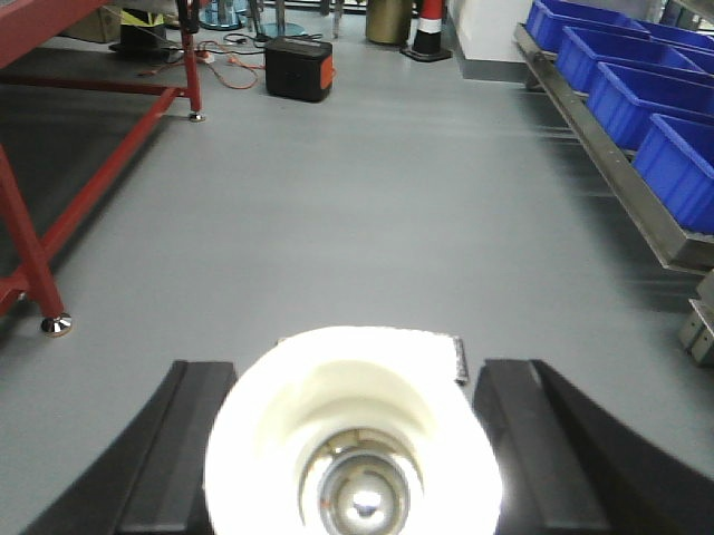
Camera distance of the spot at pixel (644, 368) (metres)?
1.51
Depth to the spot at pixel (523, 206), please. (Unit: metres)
2.09
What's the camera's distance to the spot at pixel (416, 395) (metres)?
0.11
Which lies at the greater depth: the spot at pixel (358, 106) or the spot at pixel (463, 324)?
spot at pixel (358, 106)
